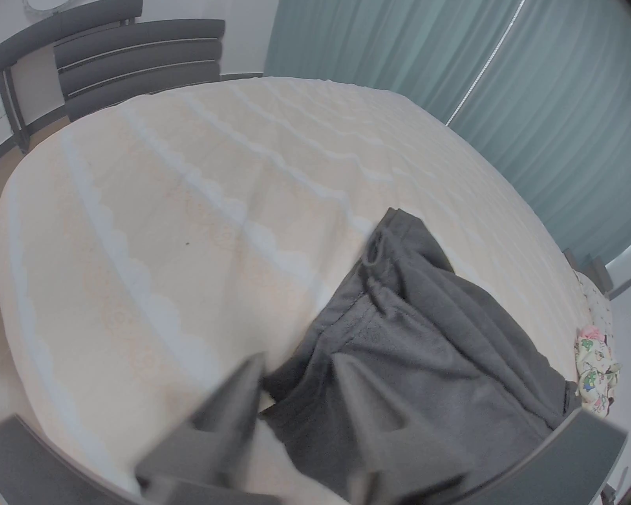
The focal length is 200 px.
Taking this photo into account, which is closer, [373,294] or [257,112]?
[373,294]

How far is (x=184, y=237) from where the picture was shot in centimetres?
11.0

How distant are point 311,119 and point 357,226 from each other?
0.686 feet

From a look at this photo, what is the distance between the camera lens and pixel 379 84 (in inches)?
46.40

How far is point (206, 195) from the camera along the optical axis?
134 millimetres

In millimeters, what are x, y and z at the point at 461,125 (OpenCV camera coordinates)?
(966, -817, 1036)

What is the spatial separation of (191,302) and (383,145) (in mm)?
325

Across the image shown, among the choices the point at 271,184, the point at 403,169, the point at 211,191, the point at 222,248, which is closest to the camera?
the point at 222,248

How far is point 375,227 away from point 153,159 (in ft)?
0.666

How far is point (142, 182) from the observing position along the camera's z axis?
0.119 meters

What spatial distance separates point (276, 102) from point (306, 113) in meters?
0.050

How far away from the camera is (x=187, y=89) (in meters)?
0.212

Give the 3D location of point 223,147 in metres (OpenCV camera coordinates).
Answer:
(-0.088, -0.103, 0.172)

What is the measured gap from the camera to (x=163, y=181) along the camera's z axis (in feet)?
0.415

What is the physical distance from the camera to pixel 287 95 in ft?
0.993

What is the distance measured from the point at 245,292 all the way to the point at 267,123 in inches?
8.66

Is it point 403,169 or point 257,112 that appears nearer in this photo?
point 257,112

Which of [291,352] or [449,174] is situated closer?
[291,352]

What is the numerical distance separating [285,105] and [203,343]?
33.6 cm

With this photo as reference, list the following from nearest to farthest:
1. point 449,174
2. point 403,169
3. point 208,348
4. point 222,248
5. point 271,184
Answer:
1. point 208,348
2. point 222,248
3. point 271,184
4. point 403,169
5. point 449,174

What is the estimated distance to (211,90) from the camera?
0.229 meters

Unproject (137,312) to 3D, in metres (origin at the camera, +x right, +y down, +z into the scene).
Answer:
(-0.089, 0.031, 0.078)

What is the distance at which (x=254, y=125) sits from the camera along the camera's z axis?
214mm
